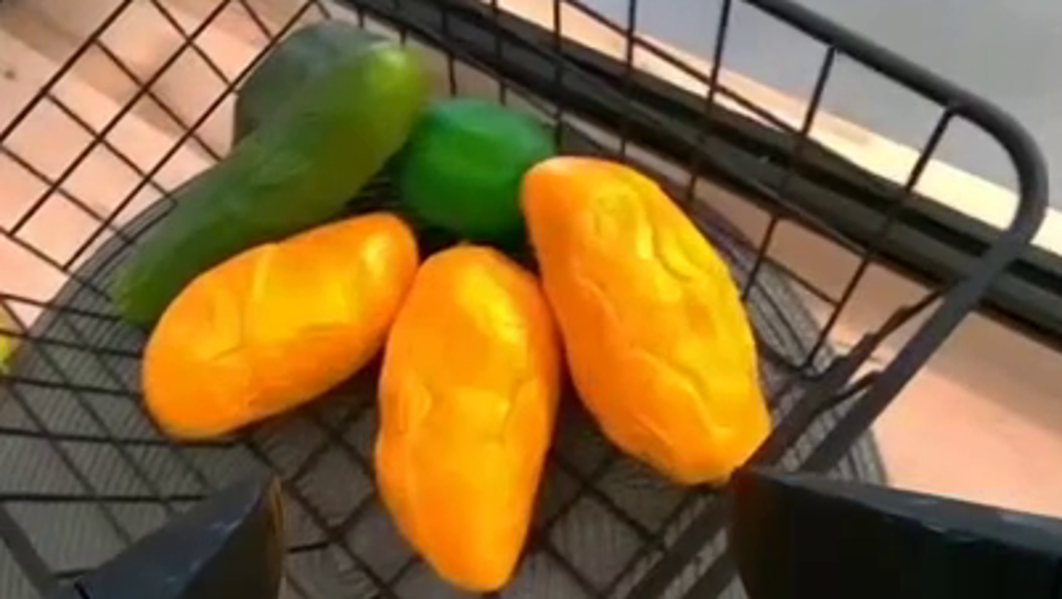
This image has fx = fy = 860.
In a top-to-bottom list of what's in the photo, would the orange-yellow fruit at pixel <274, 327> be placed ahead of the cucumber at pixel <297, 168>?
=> no
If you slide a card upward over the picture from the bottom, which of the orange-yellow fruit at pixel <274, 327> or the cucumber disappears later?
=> the cucumber
